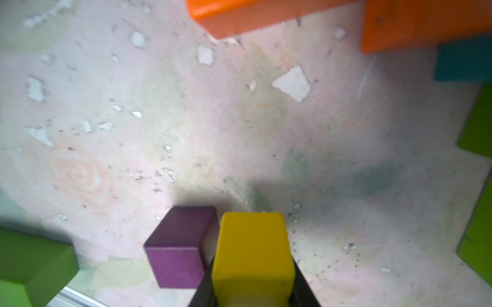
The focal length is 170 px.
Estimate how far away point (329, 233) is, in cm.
10.7
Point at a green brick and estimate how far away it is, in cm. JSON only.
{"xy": [55, 266], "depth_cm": 11.7}
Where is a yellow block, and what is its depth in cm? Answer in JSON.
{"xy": [253, 273], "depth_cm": 5.7}
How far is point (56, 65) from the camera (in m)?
0.083
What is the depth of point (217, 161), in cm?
9.5
